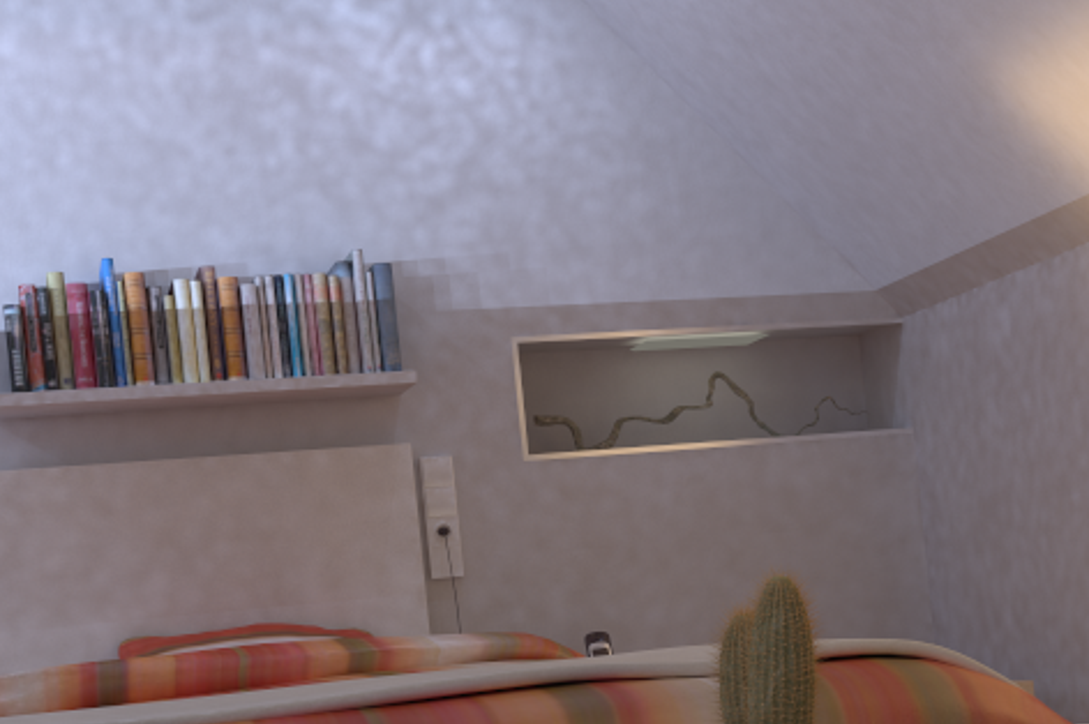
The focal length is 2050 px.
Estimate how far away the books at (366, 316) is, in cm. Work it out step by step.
Opposite edges: (355, 248), (389, 371)
True span ≈ 29.2 cm
Span in pixels = √((389 - 355)² + (371 - 248)²) = 128 px
Depth = focal length × true span / span in pixels = 2050 × 29.2 / 128 = 467.7 cm
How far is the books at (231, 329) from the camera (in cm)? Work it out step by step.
Opposite edges: (214, 267), (230, 379)
True span ≈ 25.3 cm
Span in pixels = √((230 - 214)² + (379 - 267)²) = 113 px
Depth = focal length × true span / span in pixels = 2050 × 25.3 / 113 = 459.0 cm
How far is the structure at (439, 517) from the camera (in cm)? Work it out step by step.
Opposite edges: (436, 455), (446, 578)
True span ≈ 29.2 cm
Span in pixels = √((446 - 436)² + (578 - 455)²) = 123 px
Depth = focal length × true span / span in pixels = 2050 × 29.2 / 123 = 486.7 cm
